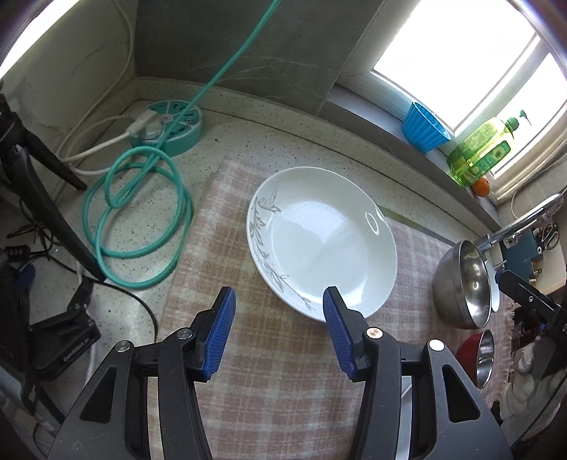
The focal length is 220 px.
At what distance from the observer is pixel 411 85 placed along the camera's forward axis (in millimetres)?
342

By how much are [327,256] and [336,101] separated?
0.272 m

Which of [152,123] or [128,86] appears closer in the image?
[152,123]

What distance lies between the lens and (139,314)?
17.6 centimetres

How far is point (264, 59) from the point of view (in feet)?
0.824

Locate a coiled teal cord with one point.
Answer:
(138, 218)

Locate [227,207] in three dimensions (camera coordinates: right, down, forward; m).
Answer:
(-0.054, -0.028, 0.220)

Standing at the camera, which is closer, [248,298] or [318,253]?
[248,298]

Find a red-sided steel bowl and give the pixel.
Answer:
(479,354)

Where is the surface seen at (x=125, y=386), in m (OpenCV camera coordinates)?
(-0.048, 0.048, 0.042)

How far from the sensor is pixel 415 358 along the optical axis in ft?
0.200

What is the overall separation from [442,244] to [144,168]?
20.10 inches

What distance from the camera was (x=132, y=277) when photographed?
18.9 cm

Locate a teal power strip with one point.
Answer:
(170,124)

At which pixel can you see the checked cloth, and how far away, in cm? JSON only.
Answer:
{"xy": [269, 360], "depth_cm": 17.4}

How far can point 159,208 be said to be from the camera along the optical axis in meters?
0.230

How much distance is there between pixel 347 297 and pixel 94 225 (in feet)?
1.005

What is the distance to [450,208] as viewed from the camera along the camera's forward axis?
1.449 feet

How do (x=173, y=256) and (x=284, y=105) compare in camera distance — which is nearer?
(x=173, y=256)

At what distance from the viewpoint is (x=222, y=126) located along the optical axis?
31.9cm

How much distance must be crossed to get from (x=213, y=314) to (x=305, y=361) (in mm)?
137
